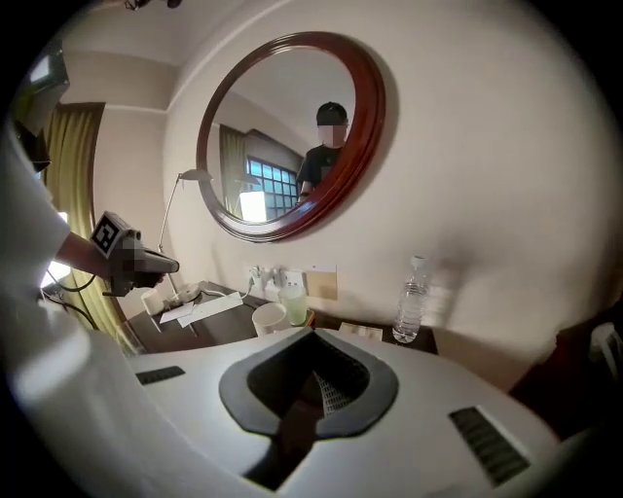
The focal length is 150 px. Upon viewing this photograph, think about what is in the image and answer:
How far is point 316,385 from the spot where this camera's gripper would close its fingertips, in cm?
25.7

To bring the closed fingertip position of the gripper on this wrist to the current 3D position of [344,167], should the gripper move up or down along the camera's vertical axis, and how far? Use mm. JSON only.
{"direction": "up", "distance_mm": 247}

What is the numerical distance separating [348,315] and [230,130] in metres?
0.829

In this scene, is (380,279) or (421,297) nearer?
(421,297)

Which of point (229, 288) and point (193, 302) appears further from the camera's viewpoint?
point (229, 288)

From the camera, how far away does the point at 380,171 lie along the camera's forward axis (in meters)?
0.298

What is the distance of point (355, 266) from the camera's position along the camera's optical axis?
0.386 m

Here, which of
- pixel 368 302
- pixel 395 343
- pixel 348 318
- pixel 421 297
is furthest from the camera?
pixel 348 318

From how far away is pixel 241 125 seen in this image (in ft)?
1.368

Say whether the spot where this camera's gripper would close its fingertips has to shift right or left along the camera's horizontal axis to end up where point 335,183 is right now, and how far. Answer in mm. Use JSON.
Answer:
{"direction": "right", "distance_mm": 57}

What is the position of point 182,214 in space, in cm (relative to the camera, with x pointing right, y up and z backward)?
(-87.6, 25.2, -76.6)

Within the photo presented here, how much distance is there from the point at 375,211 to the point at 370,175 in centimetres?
8.7

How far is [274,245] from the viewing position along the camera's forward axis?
48.6 cm

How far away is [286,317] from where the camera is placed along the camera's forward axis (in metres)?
0.323

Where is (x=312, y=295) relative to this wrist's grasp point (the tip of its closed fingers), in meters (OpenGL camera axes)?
(0.003, -0.089, -0.365)

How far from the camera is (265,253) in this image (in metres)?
0.513

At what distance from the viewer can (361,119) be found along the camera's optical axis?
0.838 feet

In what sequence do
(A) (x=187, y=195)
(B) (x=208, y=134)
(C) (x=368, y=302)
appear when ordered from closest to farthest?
(C) (x=368, y=302) → (B) (x=208, y=134) → (A) (x=187, y=195)

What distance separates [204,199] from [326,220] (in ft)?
1.906

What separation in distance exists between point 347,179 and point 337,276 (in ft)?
0.858

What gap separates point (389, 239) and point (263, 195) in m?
0.401

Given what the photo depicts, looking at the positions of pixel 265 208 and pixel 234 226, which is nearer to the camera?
pixel 265 208

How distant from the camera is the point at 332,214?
1.232ft

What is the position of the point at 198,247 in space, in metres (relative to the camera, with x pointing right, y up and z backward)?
(-0.701, 0.028, -0.751)

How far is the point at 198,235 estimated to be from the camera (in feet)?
2.355

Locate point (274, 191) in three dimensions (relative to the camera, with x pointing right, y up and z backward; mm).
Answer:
(-124, 189, -425)

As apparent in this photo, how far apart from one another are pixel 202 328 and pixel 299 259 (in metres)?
0.418
